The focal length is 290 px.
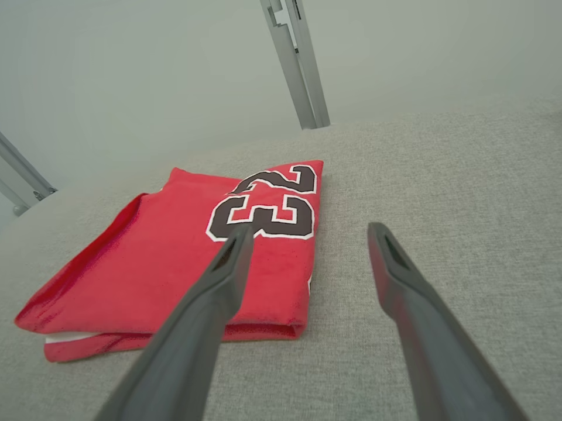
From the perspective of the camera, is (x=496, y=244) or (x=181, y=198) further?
(x=181, y=198)

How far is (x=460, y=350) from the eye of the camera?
6.0cm

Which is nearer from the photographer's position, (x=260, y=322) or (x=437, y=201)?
(x=260, y=322)

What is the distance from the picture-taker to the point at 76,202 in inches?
18.53

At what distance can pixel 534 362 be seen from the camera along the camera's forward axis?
12.4cm

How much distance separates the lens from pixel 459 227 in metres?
0.188

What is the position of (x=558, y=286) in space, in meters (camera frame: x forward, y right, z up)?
(0.142, 0.148, -0.041)

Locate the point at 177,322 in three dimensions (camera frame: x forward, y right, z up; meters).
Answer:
(0.071, -0.025, -0.027)

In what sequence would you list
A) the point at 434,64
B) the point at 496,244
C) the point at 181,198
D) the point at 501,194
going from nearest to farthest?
the point at 496,244 → the point at 501,194 → the point at 181,198 → the point at 434,64

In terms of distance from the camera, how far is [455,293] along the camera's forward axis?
0.158 metres

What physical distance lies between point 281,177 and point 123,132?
803 mm

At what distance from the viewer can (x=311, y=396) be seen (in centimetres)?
14.8

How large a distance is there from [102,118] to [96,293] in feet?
2.661

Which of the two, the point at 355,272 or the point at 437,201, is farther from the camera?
the point at 437,201

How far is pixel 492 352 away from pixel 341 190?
16.0cm

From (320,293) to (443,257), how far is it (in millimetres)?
81

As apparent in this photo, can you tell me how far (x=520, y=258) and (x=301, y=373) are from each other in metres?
0.143

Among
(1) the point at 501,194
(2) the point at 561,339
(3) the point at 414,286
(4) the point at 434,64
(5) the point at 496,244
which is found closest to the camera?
(3) the point at 414,286

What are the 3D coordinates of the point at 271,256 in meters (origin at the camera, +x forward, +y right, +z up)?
(0.185, -0.006, -0.029)

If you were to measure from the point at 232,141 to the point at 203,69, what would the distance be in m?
0.188

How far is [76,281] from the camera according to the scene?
238 millimetres

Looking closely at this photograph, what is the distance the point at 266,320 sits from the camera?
0.516 ft

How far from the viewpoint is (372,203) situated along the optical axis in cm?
23.3
